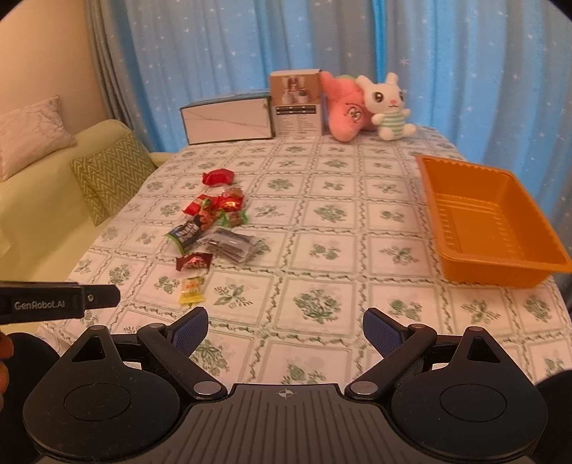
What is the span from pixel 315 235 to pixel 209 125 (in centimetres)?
54.2

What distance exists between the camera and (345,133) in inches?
24.41

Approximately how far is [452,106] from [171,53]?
1.260m

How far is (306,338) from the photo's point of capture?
26.7cm

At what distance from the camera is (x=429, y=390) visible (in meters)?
0.051

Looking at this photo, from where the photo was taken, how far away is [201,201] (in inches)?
17.65

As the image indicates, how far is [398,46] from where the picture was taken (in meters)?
0.607

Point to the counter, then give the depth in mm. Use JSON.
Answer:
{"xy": [321, 228], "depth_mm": 398}

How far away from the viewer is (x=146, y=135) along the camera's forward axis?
1.359 metres

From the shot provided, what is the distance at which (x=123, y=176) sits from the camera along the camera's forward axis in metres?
1.139

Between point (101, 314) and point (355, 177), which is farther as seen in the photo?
point (355, 177)

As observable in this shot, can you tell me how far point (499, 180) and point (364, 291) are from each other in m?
0.372

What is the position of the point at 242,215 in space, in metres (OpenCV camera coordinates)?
(-0.068, -0.051, 0.423)

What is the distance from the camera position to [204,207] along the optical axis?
419 millimetres

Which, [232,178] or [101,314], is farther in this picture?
[232,178]

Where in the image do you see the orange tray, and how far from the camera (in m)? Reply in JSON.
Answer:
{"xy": [501, 275], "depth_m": 0.248}

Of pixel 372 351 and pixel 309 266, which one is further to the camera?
pixel 309 266

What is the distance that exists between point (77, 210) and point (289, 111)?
1.182 m

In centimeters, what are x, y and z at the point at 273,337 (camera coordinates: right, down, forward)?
(-1.2, 9.6, 27.2)
